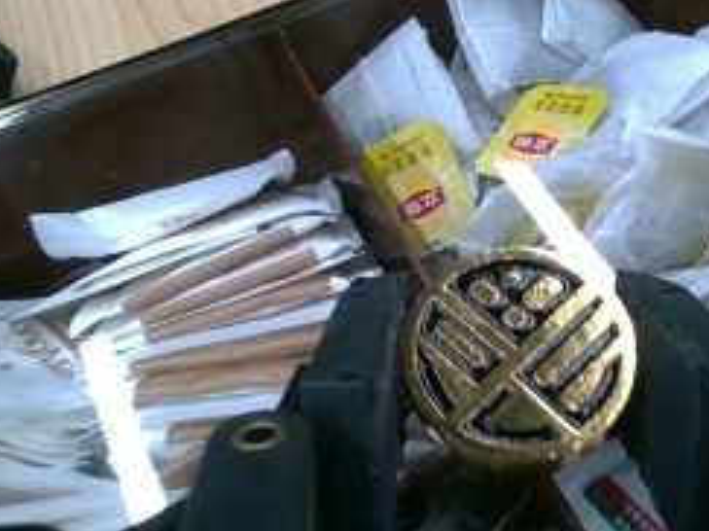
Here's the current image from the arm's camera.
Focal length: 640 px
### For this photo, is the spot at column 124, row 220 or the spot at column 538, row 313 closer to the camera?
spot at column 538, row 313

### Which is at less depth: the spot at column 485, row 231 or the spot at column 377, row 354?
spot at column 377, row 354

### What is the range offset of the spot at column 59, row 360 behind the round gold-and-black medallion at column 520, row 360 in mm?
71

### At what distance from the camera does the spot at column 649, row 208 appear in mm?
136

### From the camera's point of view, is the spot at column 506, row 450 more than 100 mm away?
No

